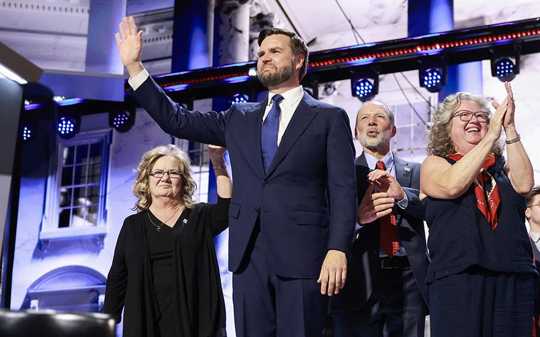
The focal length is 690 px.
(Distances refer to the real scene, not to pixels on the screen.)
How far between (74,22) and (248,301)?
14.0 ft

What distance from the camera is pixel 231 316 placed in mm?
5754

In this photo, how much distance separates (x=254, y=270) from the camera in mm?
2277

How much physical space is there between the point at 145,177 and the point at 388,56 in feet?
8.85

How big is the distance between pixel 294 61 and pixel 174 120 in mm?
489

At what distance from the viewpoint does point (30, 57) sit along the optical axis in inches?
230

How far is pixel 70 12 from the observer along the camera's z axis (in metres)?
5.82

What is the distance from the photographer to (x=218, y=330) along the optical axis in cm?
309

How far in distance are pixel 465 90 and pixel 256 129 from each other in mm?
3443

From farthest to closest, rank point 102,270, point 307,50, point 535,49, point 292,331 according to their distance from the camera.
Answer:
point 102,270 > point 535,49 > point 307,50 > point 292,331

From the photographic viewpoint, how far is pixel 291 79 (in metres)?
2.51

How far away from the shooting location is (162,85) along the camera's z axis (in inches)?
240

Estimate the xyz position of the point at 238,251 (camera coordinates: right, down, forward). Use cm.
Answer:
(-11, 28, 230)

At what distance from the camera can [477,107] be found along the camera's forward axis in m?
2.56

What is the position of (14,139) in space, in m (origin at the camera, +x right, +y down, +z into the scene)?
(-1.12, -0.13, 3.00)

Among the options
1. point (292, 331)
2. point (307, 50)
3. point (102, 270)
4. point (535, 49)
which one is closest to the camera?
point (292, 331)

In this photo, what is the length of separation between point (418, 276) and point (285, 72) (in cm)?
107

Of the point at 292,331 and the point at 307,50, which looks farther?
the point at 307,50

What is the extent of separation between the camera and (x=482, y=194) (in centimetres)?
234

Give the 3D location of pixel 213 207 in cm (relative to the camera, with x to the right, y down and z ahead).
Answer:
(-28, 19, 333)

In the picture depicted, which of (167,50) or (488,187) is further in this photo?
(167,50)

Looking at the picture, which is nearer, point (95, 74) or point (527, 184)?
point (527, 184)

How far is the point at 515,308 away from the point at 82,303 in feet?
16.0
